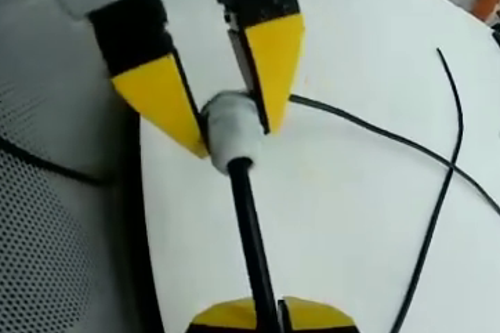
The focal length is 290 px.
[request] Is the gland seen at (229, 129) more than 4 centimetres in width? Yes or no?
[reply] No.
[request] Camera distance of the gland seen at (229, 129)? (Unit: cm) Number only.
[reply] 9.7
